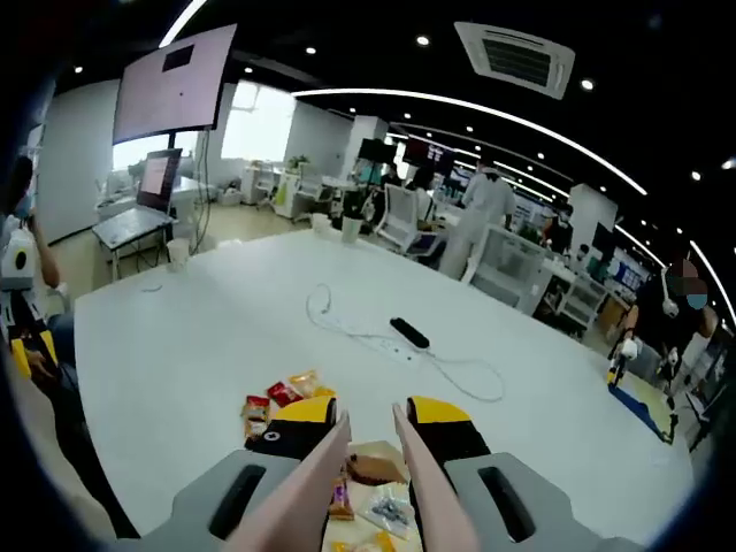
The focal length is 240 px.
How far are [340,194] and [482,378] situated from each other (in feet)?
12.521

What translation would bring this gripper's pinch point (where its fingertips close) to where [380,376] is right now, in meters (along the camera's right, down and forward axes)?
(0.004, 0.119, 0.310)

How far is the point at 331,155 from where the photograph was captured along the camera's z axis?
568.8 cm

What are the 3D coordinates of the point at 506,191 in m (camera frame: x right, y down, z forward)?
(1.177, -0.812, 1.785)

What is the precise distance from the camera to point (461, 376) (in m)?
0.480

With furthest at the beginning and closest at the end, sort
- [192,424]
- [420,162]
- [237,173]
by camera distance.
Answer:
[237,173], [420,162], [192,424]

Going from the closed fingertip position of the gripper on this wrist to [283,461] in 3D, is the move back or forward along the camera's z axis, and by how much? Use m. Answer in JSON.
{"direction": "back", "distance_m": 0.075}

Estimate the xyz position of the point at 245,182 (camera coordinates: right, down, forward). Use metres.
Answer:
(-2.402, -1.940, 3.889)

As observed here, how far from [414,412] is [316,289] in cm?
59.5

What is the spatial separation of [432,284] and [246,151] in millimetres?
4929

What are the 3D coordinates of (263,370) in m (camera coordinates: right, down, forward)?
(-0.187, 0.151, 0.375)

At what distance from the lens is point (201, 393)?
0.941 feet

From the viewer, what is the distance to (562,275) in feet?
7.043

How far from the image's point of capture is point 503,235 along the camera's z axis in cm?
145.5

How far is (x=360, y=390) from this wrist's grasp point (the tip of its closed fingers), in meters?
0.301

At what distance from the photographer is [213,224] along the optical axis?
2.870 metres

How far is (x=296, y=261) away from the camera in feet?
2.535

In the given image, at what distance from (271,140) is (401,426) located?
5.677 m

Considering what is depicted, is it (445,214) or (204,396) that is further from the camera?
(445,214)

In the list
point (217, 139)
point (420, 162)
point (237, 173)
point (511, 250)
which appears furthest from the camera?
point (237, 173)

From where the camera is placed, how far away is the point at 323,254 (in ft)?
2.886

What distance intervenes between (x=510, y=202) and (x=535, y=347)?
5.408 ft

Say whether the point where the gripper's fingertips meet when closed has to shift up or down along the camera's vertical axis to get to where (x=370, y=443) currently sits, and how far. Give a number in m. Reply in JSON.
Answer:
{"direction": "down", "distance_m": 0.162}

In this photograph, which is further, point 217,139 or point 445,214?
point 217,139

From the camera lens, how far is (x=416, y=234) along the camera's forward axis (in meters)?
2.091

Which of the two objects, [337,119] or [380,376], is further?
[337,119]

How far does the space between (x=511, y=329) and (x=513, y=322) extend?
0.067 metres
